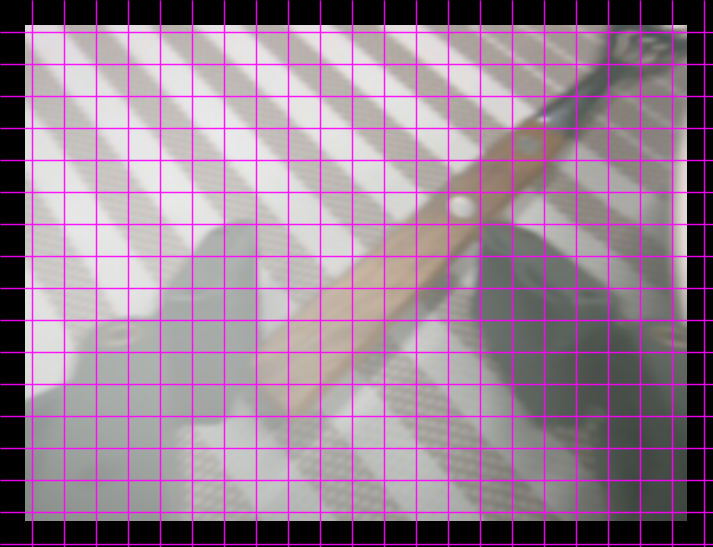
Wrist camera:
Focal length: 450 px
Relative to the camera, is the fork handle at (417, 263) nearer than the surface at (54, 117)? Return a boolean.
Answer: true
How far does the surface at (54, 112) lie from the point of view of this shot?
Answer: 13 cm
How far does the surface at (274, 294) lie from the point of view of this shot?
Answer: 11 cm
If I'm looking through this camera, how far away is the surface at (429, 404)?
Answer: 10 cm
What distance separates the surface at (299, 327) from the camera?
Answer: 9 cm
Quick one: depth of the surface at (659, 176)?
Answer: 12 cm
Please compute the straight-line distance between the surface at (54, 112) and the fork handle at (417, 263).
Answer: 11 cm
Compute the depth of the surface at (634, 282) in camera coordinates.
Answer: 11 cm
